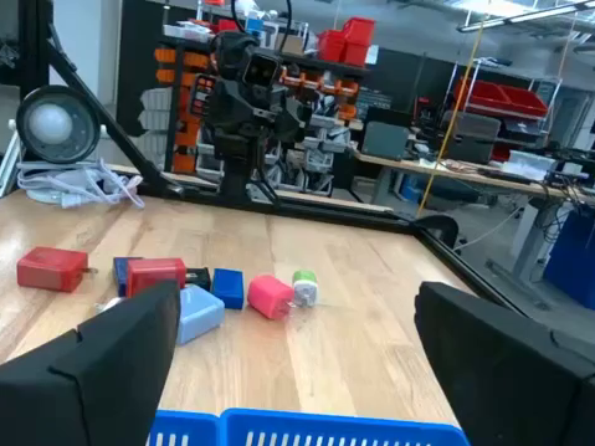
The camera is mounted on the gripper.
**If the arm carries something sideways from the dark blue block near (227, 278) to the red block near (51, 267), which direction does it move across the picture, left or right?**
left

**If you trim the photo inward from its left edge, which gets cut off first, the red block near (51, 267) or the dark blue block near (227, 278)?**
the red block

